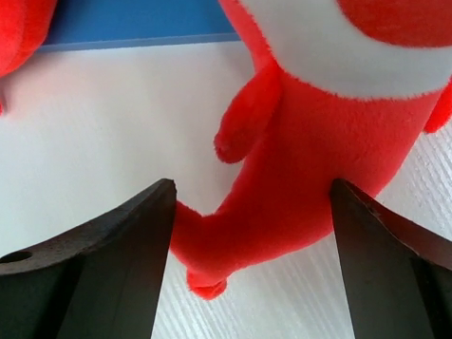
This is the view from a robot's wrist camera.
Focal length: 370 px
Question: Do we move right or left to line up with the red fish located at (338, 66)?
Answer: Right

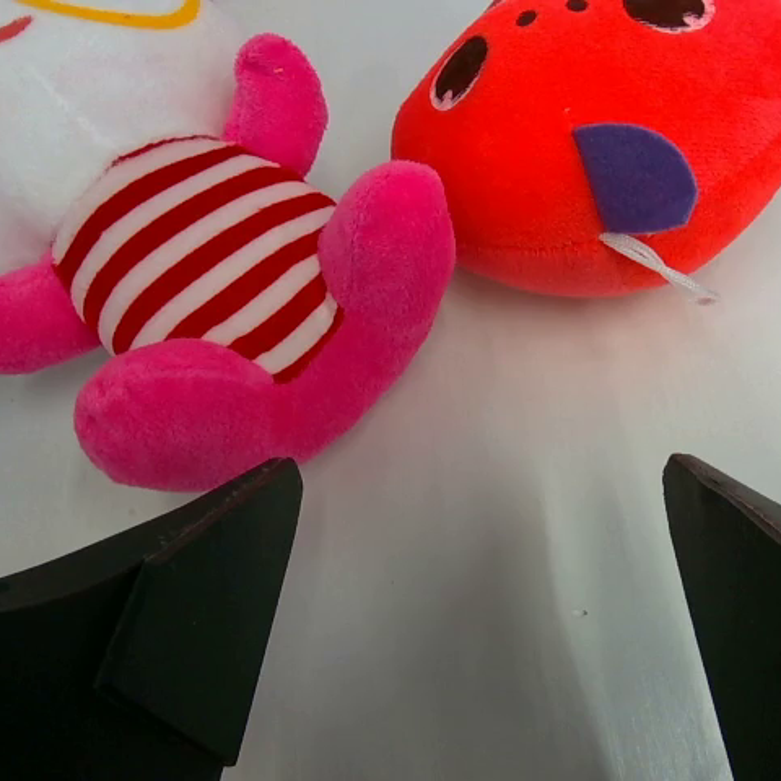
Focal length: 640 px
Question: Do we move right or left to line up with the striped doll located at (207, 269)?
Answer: Left

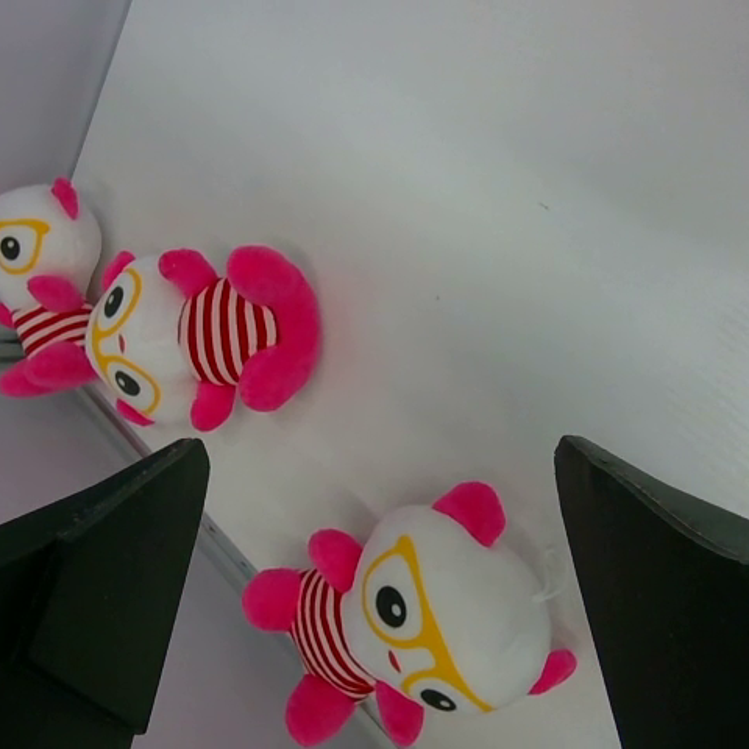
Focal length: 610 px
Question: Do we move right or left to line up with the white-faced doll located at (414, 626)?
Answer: Right

